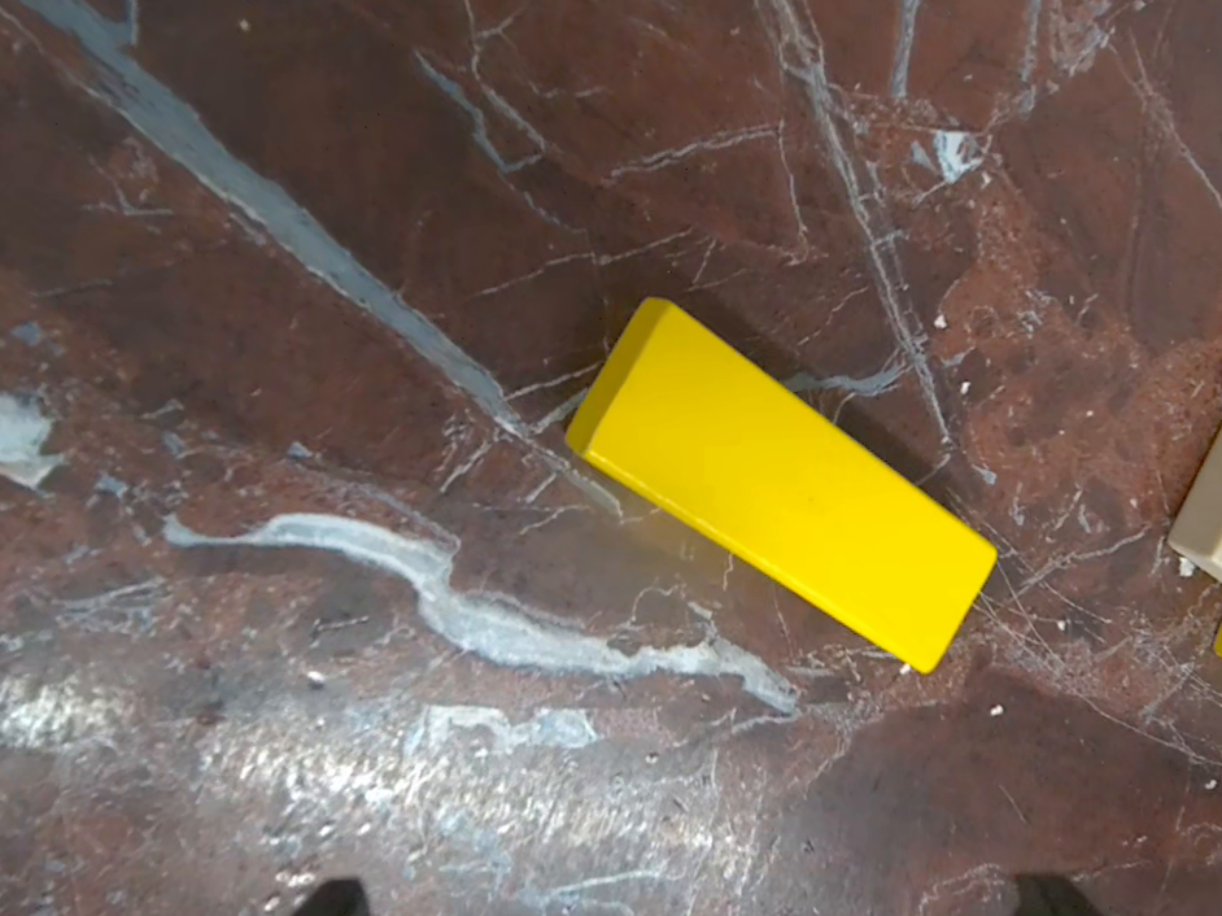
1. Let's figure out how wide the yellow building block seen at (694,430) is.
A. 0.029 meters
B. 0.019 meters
A.
